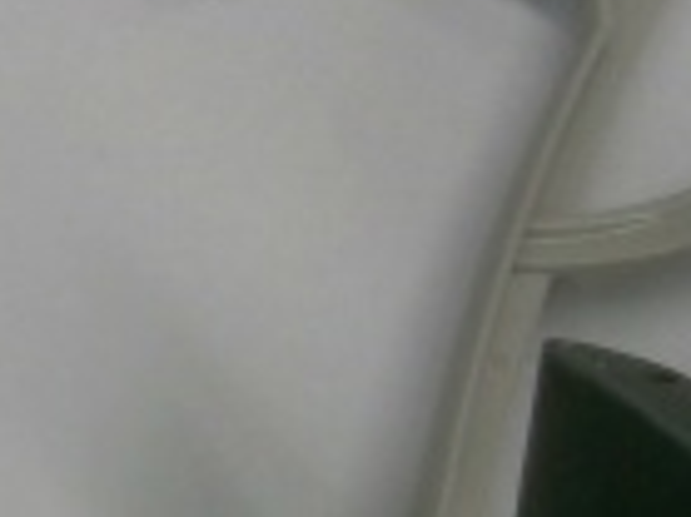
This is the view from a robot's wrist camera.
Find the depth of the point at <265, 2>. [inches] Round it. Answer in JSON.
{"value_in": 8}
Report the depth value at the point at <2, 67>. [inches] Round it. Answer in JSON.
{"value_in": 7}
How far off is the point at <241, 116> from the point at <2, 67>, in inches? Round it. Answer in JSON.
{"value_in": 2}
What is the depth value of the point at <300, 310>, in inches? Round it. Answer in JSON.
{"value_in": 7}
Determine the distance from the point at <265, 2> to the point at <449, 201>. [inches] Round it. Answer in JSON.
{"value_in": 2}
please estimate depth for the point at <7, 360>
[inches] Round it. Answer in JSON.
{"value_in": 7}
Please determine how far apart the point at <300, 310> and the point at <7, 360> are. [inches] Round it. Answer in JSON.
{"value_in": 2}
